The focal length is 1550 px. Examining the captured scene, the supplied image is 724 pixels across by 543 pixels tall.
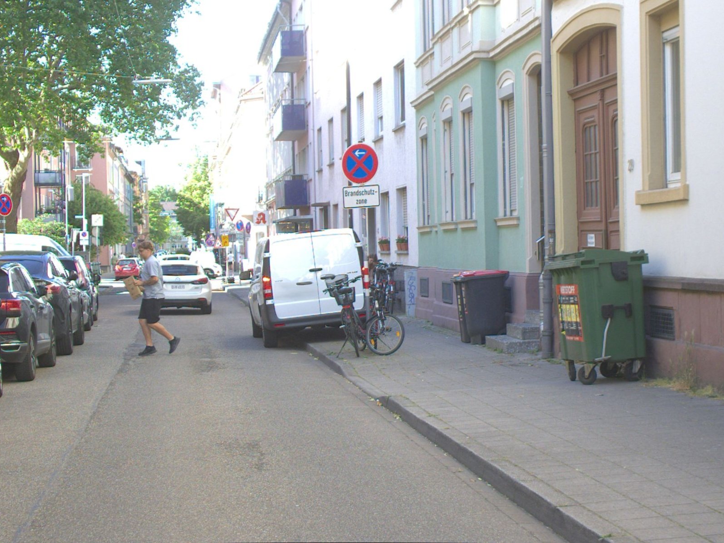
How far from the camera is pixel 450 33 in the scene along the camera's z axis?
28.1m

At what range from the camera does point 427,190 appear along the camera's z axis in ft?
108

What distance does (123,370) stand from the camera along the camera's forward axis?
21183mm

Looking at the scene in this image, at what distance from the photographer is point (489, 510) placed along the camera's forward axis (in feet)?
31.2

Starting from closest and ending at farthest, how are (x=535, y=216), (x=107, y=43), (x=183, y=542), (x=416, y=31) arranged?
(x=183, y=542) < (x=535, y=216) < (x=416, y=31) < (x=107, y=43)

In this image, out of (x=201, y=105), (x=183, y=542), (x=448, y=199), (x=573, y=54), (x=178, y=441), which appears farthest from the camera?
(x=201, y=105)

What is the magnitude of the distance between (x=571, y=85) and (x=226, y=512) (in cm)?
1158

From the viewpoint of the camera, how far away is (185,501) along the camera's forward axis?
9.80 meters

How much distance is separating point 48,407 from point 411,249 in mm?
19784

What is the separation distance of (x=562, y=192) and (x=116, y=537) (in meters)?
12.6

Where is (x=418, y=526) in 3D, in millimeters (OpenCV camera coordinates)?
(329, 1465, 8988)

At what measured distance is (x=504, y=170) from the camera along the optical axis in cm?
2396

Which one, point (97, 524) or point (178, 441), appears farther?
point (178, 441)

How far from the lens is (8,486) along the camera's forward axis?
10.5 meters

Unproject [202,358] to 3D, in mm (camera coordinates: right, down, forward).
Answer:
(-2379, 1284, 23046)

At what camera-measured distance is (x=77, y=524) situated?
8.94 meters

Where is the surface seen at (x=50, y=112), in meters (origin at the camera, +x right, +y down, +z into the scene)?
(-13.80, -6.99, 68.48)

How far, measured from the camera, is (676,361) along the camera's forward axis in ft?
51.1

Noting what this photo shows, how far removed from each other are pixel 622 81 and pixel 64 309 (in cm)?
878

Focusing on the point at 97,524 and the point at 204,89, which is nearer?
the point at 97,524

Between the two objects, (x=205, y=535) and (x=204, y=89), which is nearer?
(x=205, y=535)

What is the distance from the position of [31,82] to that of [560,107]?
4869 cm

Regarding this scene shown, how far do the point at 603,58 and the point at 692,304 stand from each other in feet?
16.3
